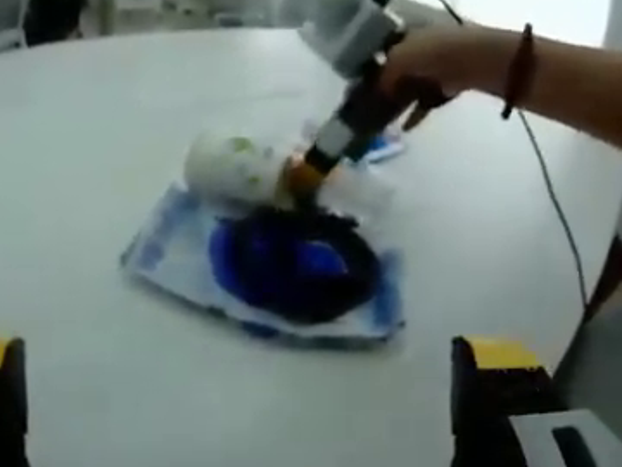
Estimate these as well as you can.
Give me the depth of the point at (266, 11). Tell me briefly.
237 centimeters from the camera.
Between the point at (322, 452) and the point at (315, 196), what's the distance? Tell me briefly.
Just about 22 centimeters.
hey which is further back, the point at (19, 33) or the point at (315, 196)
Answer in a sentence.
The point at (19, 33) is the more distant one.
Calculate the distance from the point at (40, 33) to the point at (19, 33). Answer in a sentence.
I get 22 centimeters.
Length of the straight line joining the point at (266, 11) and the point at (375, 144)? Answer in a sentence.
It's about 244 centimeters.
